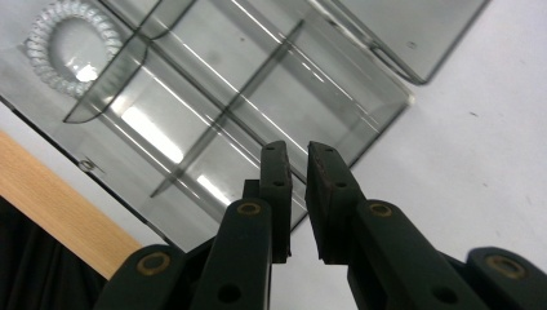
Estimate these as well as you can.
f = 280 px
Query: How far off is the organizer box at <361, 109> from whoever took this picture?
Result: ~6.5 in
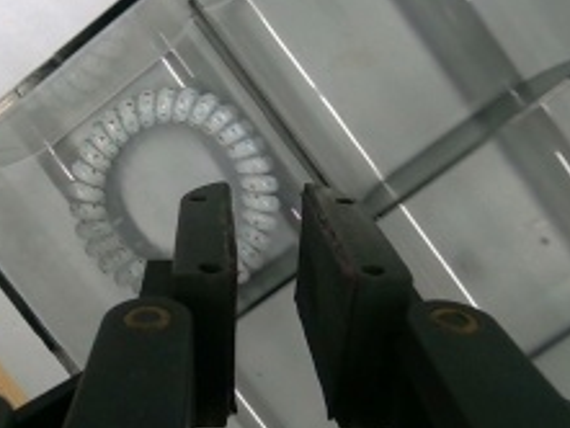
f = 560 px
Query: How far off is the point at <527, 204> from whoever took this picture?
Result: ~5.8 in
